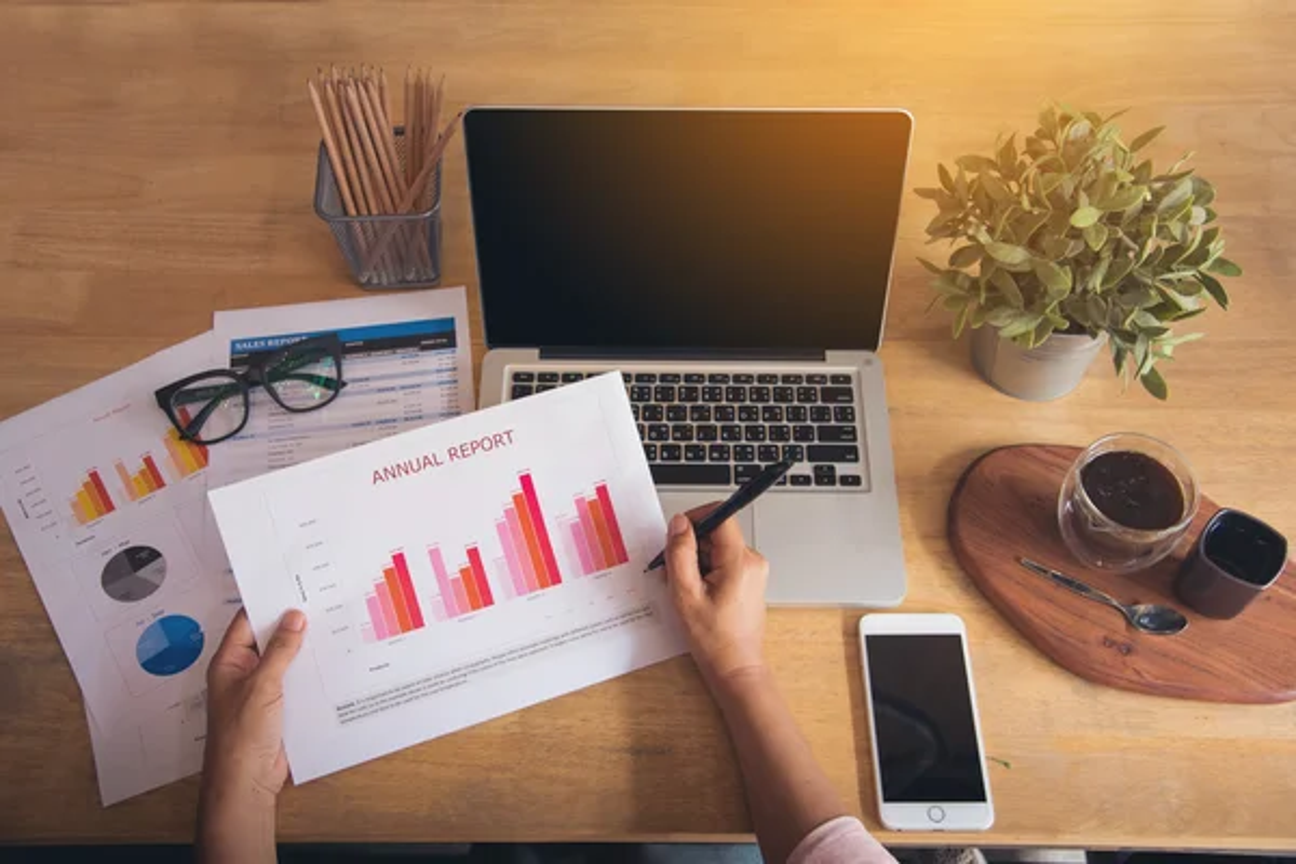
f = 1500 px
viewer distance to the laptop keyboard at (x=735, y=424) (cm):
107.0
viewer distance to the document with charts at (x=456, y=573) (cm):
100.5
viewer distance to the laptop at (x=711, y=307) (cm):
107.1
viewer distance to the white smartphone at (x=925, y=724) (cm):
98.1
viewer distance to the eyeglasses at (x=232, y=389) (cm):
109.3
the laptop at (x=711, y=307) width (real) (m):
0.355
